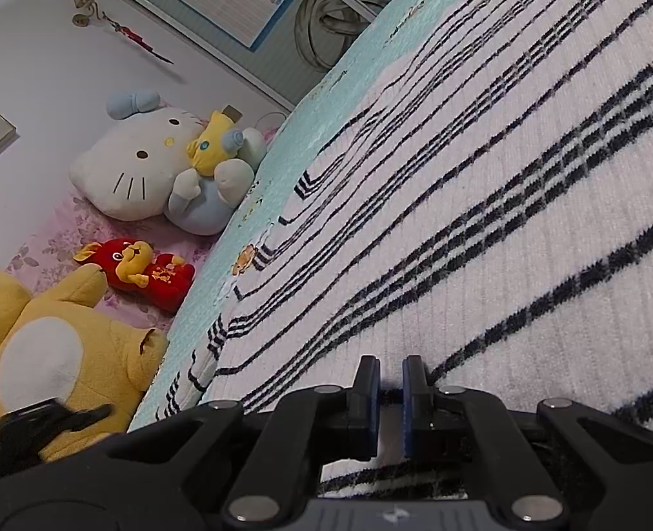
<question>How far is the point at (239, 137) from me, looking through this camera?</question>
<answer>Estimated at 142.4 centimeters.</answer>
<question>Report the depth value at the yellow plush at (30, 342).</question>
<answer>About 87.3 centimeters.</answer>
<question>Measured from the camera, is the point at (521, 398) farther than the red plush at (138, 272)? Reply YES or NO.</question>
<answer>NO.</answer>
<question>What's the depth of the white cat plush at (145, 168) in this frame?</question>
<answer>The depth is 135.3 centimeters.</answer>
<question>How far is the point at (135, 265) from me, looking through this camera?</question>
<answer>Around 125.8 centimeters.</answer>
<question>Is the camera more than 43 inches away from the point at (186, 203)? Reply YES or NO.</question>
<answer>YES.</answer>
